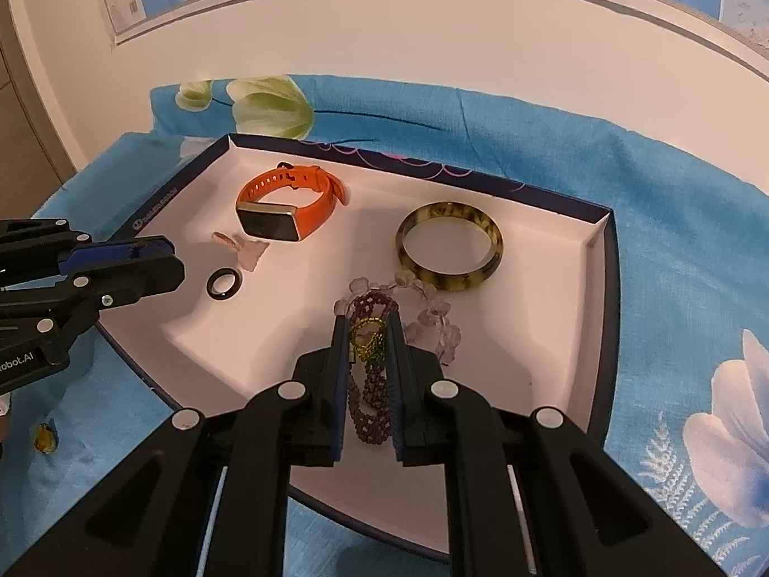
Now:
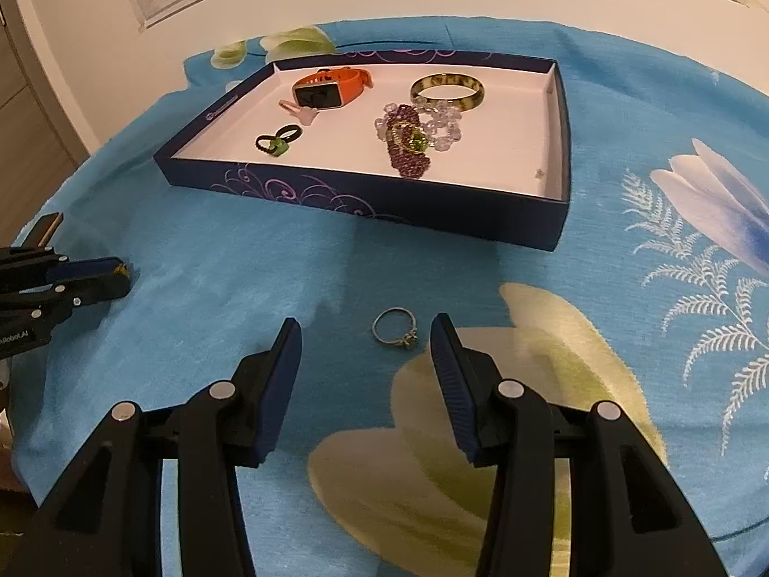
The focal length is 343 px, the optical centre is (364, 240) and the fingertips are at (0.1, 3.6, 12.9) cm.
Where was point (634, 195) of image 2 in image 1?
[654, 463]
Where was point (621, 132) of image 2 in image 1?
[670, 344]
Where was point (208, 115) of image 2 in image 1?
[136, 223]
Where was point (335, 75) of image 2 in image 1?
[299, 180]
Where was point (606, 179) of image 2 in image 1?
[634, 437]
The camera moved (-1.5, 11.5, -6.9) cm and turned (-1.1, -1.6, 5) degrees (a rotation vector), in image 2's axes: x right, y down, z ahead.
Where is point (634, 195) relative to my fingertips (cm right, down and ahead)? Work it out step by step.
Same point in image 1: (654, 463)
Lens distortion: too large to triangulate
Depth ~ 15.5 cm
Right of the camera ~ 15.9 cm
Down from the camera ~ -2.6 cm
From the fingertips = (right, down, depth) - fingertips = (15.9, -2.6, 15.5) - (0.1, 3.6, 12.9) = (15.8, -6.2, 2.6) cm
Would the fingertips close on that exact spot? no
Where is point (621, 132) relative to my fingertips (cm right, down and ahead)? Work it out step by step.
Same point in image 1: (670, 344)
Lens distortion: too large to triangulate
Depth ~ 19.2 cm
Right of the camera ~ 19.1 cm
Down from the camera ~ -8.0 cm
From the fingertips = (right, down, depth) - fingertips = (19.1, -8.0, 19.2) - (0.1, 3.6, 12.9) = (19.0, -11.6, 6.3) cm
Would the fingertips close on that exact spot? no
